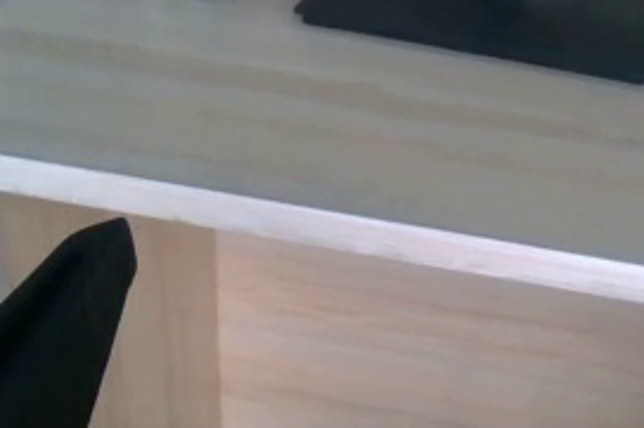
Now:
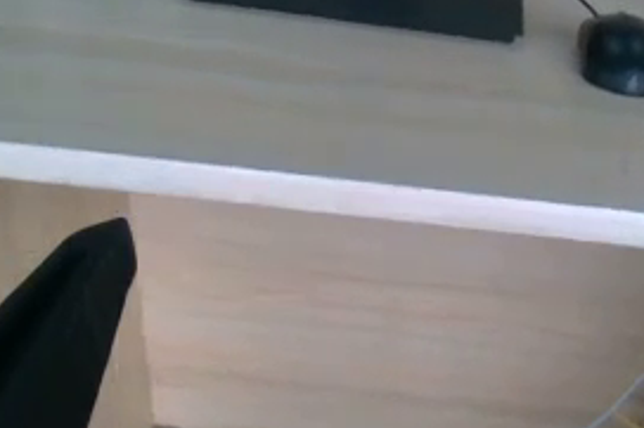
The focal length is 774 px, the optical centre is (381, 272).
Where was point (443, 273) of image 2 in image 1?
[531, 307]
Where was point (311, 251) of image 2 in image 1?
[396, 276]
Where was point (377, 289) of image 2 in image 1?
[461, 319]
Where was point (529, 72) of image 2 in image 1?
out of view
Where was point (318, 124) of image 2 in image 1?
[442, 171]
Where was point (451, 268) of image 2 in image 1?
[539, 303]
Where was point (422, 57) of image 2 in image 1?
[548, 98]
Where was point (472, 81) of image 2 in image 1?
[603, 127]
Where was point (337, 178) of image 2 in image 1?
[465, 237]
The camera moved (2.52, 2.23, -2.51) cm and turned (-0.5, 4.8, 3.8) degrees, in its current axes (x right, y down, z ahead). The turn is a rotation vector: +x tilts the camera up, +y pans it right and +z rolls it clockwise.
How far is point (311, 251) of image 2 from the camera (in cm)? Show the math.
In image 1: (396, 276)
Lens distortion: small
With the camera's turn undone = (396, 276) rotated by (0.5, -4.8, -3.8) degrees = (331, 270)
Shift in x = 331 - 311 = 20 px
Pixels from centre = 331 - 381 = -50 px
Depth = (focal length · move right - pixels from centre · move ahead) / shift = (774 · 2.52 - (-50) · (-2.51)) / 20 = (1950.48 - 125.5) / 20 = 1824.98 / 20 = 91.2 cm
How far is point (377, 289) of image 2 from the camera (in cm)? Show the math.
In image 1: (461, 319)
Lens distortion: small
With the camera's turn undone = (461, 319) rotated by (0.5, -4.8, -3.8) degrees = (399, 309)
Shift in x = 399 - 377 = 22 px
Pixels from centre = 399 - 381 = 18 px
Depth = (focal length · move right - pixels from centre · move ahead) / shift = (774 · 2.52 - 18 · (-2.51)) / 22 = (1950.48 - (-45.18)) / 22 = 1995.66 / 22 = 90.7 cm
